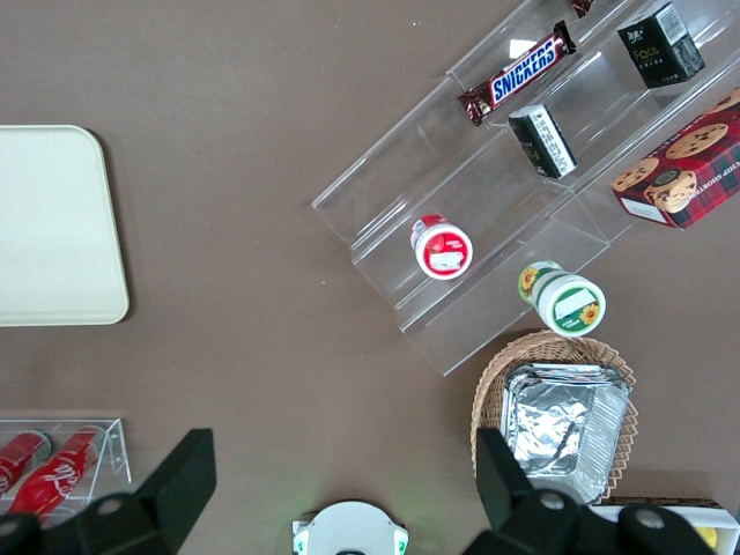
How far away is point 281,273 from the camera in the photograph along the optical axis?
0.619 metres

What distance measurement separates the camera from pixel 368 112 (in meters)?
0.561

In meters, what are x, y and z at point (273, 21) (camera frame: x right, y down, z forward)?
(-0.118, -0.289, 0.528)

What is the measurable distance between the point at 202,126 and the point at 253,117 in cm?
6.3

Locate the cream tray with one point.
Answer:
(46, 226)

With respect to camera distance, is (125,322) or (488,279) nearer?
(488,279)

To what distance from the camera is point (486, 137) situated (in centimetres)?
57.5

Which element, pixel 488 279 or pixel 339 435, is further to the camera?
pixel 339 435

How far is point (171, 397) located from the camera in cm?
67.5

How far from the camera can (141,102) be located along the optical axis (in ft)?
1.806

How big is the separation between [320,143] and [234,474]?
51.7 centimetres

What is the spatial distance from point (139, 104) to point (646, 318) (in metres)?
0.729

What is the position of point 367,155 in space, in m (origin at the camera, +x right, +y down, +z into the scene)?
(-0.012, -0.148, 0.571)

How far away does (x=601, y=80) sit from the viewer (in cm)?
55.6

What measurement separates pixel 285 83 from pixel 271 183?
0.119 meters

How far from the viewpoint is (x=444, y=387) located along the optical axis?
682mm

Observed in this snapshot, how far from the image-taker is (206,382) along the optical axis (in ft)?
2.191

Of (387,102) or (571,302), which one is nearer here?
(571,302)
